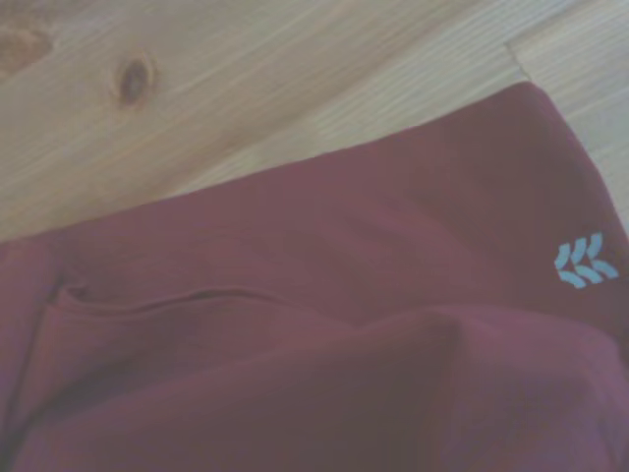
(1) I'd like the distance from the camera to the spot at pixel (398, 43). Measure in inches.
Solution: 8.7in.
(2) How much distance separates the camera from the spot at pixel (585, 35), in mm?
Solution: 208mm.
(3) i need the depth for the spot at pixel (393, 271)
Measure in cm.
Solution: 20.3cm.
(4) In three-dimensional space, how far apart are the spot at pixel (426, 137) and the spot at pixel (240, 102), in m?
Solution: 0.072m.
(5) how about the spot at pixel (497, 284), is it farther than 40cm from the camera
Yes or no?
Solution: No.
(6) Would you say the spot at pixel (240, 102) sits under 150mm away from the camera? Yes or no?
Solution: No.
